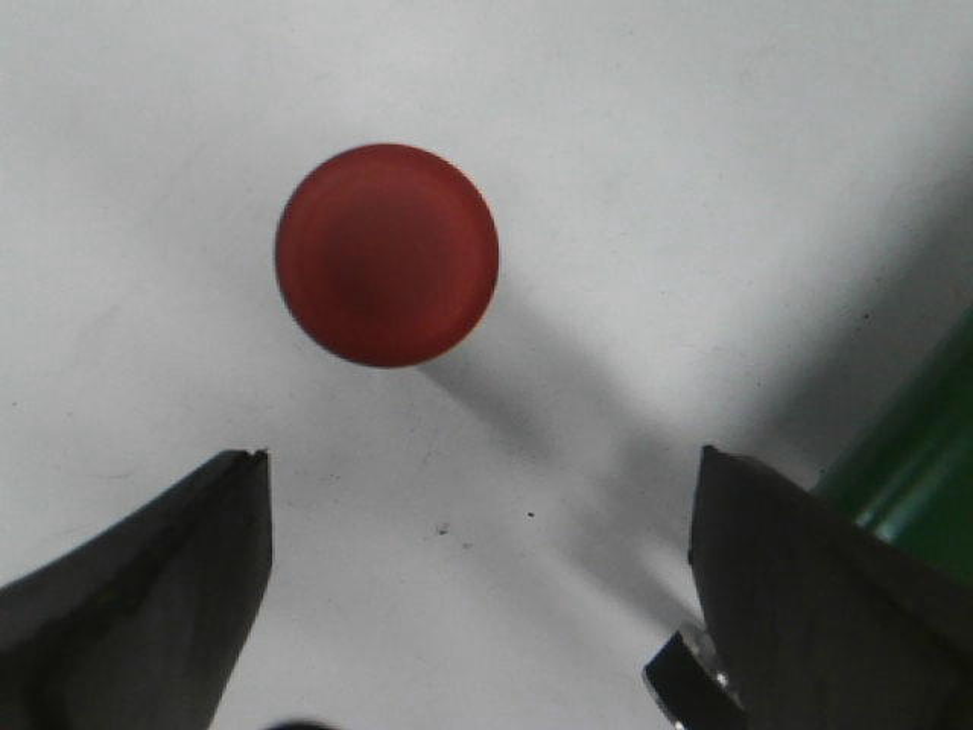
would the red button be more than 60mm across
no

Quick one: depth of the red button in mm?
126mm

